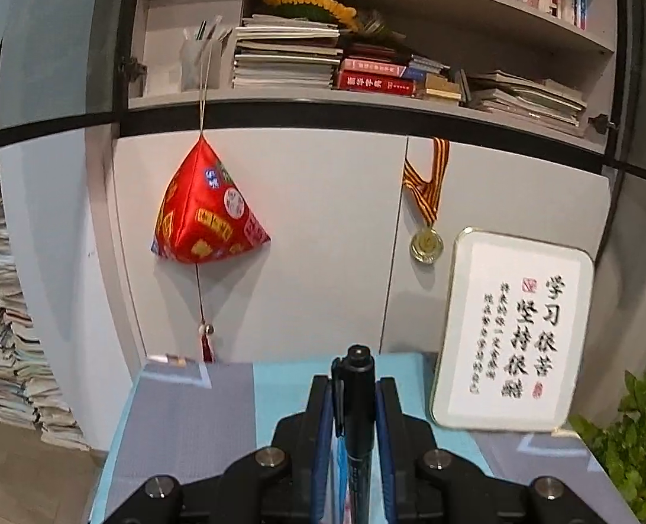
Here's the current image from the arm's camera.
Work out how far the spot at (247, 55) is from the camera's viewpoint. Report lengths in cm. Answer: 56.2cm
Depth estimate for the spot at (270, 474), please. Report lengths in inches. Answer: 2.7in
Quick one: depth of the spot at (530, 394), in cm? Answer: 37.3cm
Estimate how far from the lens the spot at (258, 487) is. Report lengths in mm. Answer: 65mm
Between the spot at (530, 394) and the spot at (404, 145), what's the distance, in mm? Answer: 445mm
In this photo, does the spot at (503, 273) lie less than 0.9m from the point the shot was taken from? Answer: yes
